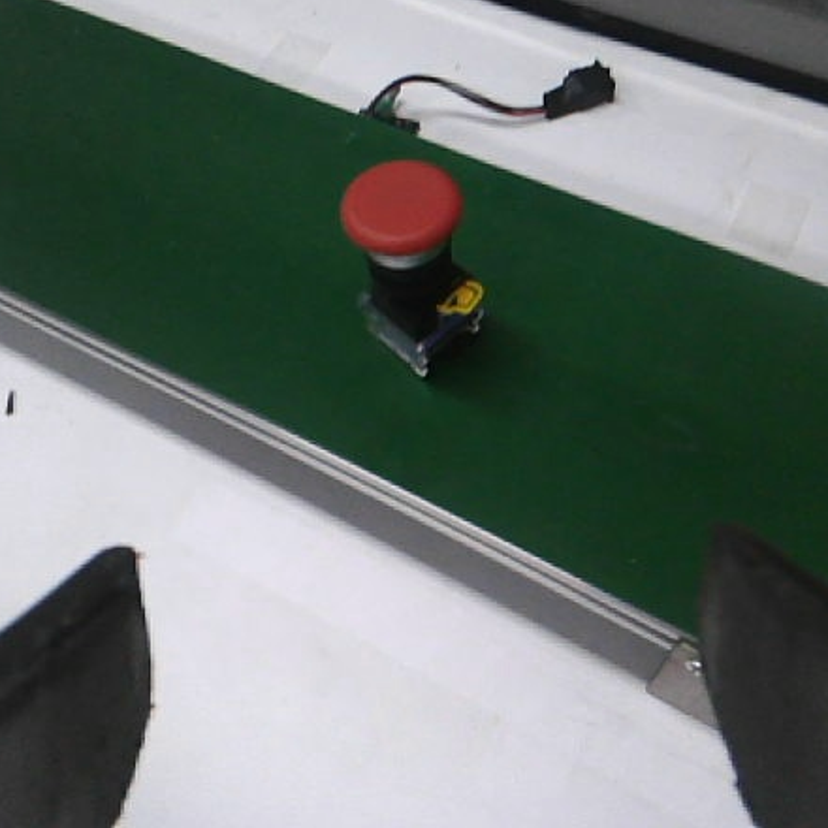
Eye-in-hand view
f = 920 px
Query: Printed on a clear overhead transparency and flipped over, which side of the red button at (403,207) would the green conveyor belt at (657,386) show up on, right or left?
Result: Left
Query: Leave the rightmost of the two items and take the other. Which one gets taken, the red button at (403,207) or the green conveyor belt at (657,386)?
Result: The red button
